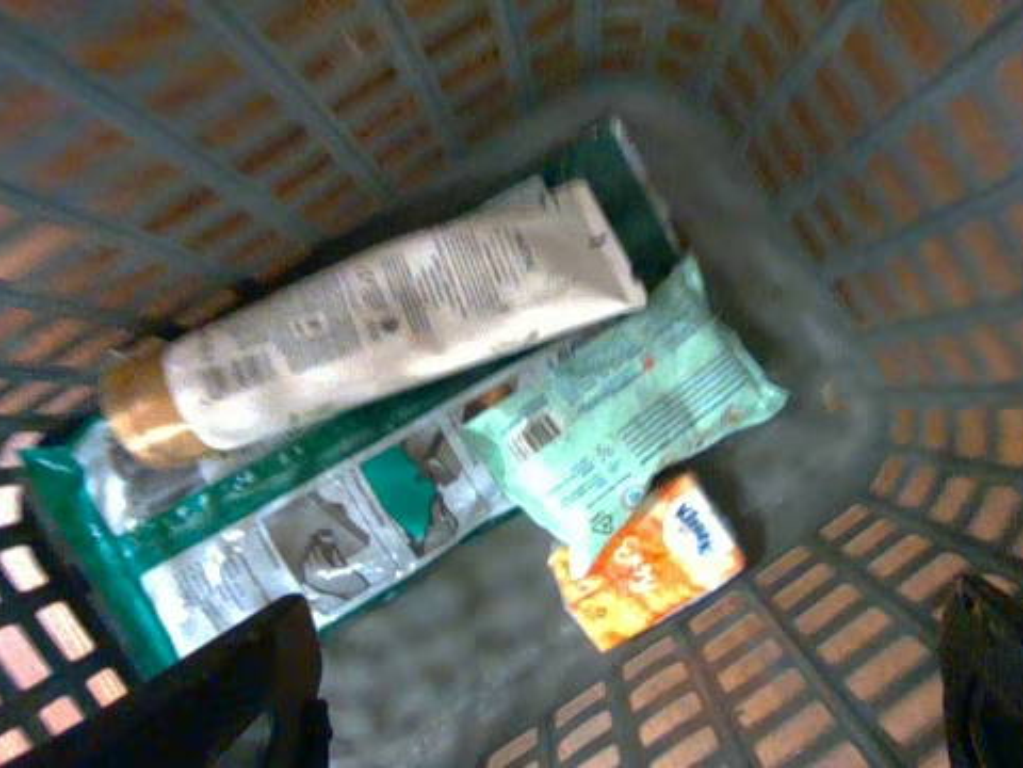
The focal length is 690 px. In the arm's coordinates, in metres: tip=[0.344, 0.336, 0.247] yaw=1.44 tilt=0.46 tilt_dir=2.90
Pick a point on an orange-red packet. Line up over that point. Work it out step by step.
Orange-red packet: at (670, 557)
Going straight down, the gripper lands at: (586, 469)
Error right in the image ~ 0.038 m
Error up in the image ~ -0.041 m
Image right, in the arm's axes = (cos(yaw), sin(yaw)) = (cos(1.44), sin(1.44)) = (0.130, 0.991)
Image up, in the arm's axes = (-sin(yaw), cos(yaw)) = (-0.991, 0.130)
Move = error right * image right + error up * image up = 0.038 * (0.130, 0.991) + (-0.041) * (-0.991, 0.130) = (0.046, 0.032) m
New position = tip + move = (0.344, 0.336) + (0.046, 0.032) = (0.390, 0.368) m
Length of the move = sqrt(0.046**2 + 0.032**2) = 0.056 m
Lined up before moving (within 0.02 m)? 0.056 >= 0.02, so no
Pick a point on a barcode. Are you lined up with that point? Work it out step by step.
Barcode: at (538, 434)
Going straight down, the gripper lands at: (586, 469)
Error right in the image ~ -0.020 m
Error up in the image ~ 0.015 m
Image right, in the arm's axes = (cos(yaw), sin(yaw)) = (cos(1.44), sin(1.44)) = (0.130, 0.991)
Image up, in the arm's axes = (-sin(yaw), cos(yaw)) = (-0.991, 0.130)
Move = error right * image right + error up * image up = -0.020 * (0.130, 0.991) + 0.015 * (-0.991, 0.130) = (-0.017, -0.018) m
New position = tip + move = (0.344, 0.336) + (-0.017, -0.018) = (0.327, 0.318) m
Length of the move = sqrt((-0.017)**2 + (-0.018)**2) = 0.025 m
Lined up (within 0.02 m)? 0.025 >= 0.02, so no
